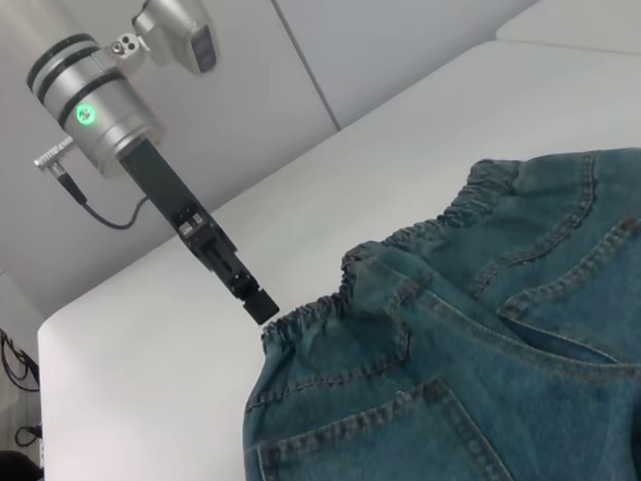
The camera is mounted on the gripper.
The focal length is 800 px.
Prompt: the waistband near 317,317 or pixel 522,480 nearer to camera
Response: pixel 522,480

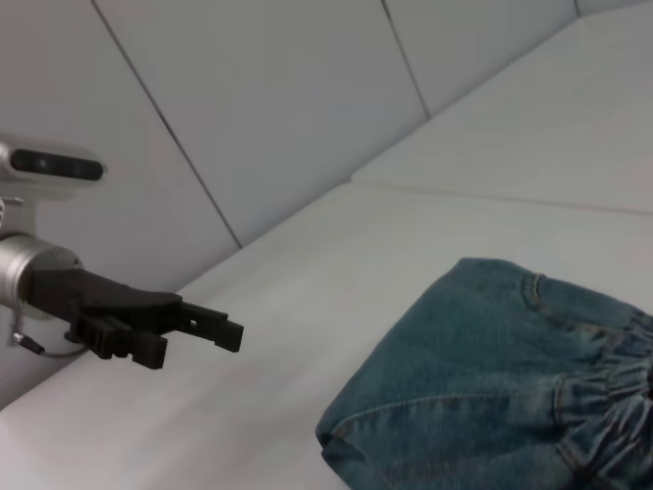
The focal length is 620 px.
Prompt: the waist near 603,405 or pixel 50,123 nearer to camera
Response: waist near 603,405

